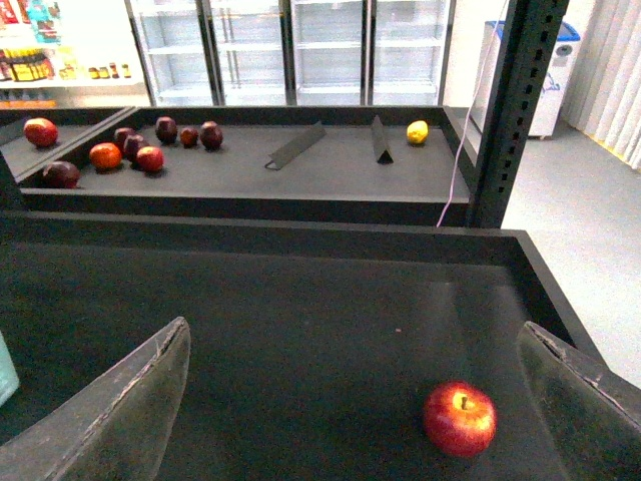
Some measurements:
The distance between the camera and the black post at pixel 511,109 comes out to 65.6 cm.
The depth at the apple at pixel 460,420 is 44.2 cm.
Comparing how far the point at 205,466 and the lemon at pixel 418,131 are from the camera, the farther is the lemon at pixel 418,131.
